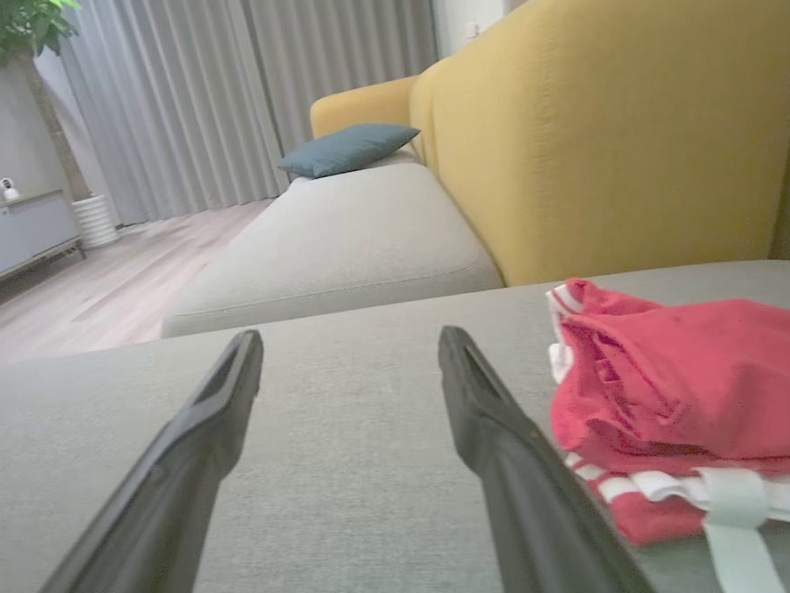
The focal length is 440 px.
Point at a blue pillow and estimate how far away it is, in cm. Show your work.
Pixel: (338, 153)
Edges: (290, 171), (409, 127)
Size in the image = sqrt((409 - 290)^2 + (171 - 127)^2) = 127 px
True size: about 50.8 cm
Distance = focal length * true size / size in the image = 440 * 50.8 / 127 = 176.0 cm
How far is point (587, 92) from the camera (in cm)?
46.8
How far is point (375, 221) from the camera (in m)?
0.836
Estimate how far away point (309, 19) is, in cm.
327.2
